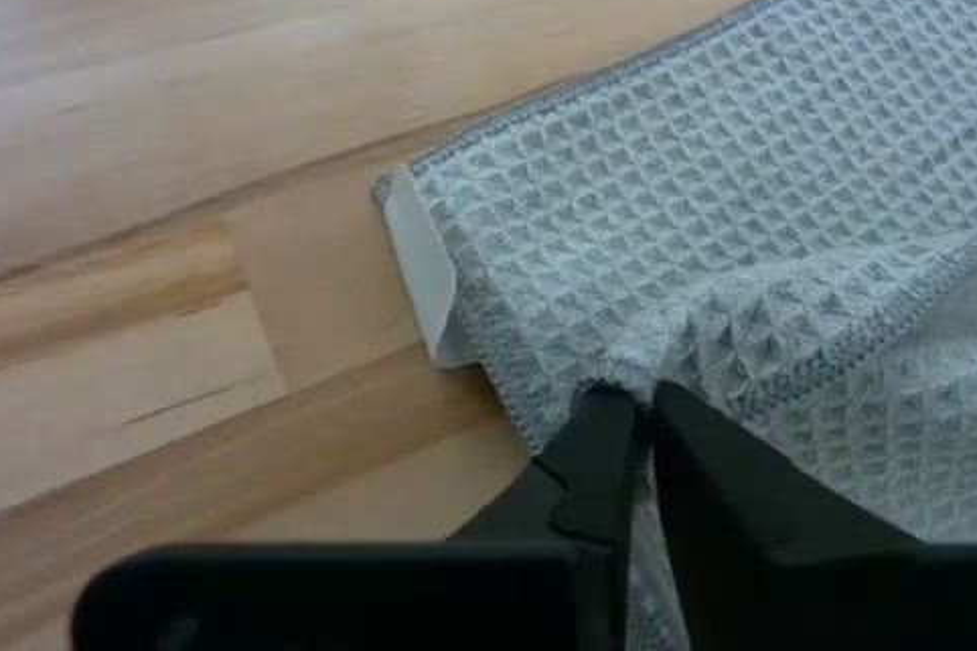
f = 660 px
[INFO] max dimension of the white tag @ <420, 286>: 5 centimeters
